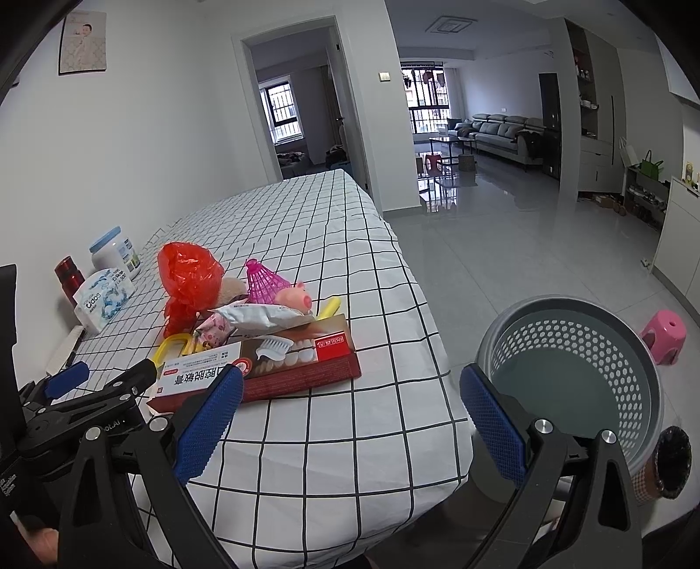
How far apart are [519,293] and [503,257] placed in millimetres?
399

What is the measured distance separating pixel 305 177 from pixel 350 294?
87.5 cm

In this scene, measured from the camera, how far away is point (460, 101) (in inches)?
203.29

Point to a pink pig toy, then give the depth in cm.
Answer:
(298,297), 30.8 cm

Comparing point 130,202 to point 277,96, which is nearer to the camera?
point 130,202

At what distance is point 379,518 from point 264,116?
2571 mm

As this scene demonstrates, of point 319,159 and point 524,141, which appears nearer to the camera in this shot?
point 524,141

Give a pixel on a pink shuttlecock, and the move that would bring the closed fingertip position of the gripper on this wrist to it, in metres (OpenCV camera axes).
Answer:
(262, 279), offset (-0.115, -0.061, 0.200)

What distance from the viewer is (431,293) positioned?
1453 millimetres

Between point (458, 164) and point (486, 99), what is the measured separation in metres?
2.92

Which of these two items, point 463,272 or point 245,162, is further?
point 245,162

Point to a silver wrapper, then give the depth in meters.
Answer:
(262, 315), 0.253 meters

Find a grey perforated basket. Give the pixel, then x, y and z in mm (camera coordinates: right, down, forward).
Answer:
(568, 376), at (339, 120, 306)

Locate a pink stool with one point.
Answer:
(664, 334)

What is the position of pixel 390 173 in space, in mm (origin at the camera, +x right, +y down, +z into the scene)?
(340, -1095, 2155)

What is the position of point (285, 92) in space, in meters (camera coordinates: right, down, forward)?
(-1.495, -4.654, 4.597)

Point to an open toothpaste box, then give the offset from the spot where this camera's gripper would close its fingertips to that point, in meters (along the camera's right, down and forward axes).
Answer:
(258, 368), offset (-0.080, 0.023, 0.087)

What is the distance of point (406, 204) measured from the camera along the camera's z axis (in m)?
2.36

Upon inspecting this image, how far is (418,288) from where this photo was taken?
321 mm

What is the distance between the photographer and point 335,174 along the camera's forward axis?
0.96 m

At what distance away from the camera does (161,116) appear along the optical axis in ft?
2.84

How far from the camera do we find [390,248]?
423 millimetres

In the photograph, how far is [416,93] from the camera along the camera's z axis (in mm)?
5029
